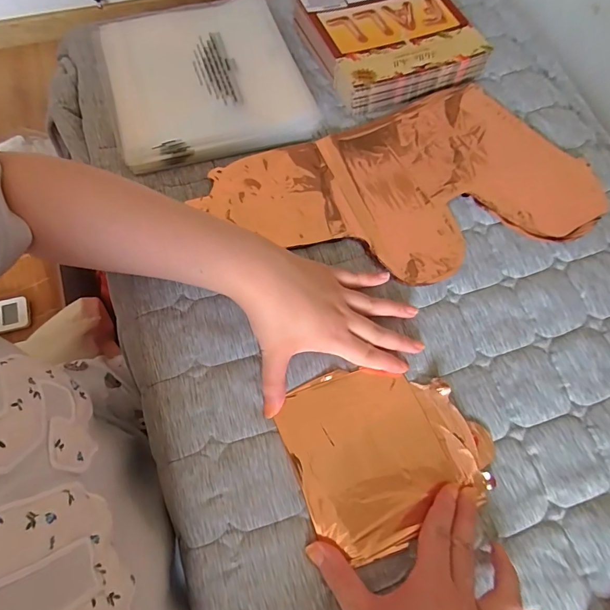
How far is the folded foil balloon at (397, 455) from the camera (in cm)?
33.9
